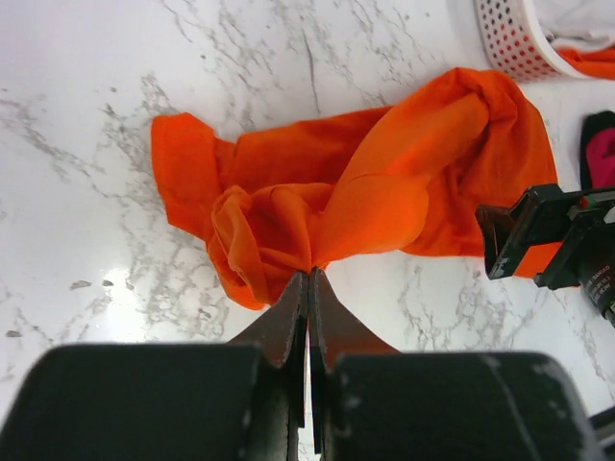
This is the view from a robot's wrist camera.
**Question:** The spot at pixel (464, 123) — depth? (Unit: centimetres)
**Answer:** Approx. 36.9 centimetres

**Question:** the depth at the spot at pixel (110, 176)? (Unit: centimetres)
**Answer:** Approx. 32.5 centimetres

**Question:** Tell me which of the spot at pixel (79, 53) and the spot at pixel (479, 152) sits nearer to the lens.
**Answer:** The spot at pixel (79, 53)

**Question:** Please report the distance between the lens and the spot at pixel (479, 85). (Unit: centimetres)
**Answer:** Approx. 37.7 centimetres

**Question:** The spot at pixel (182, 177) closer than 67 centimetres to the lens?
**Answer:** Yes

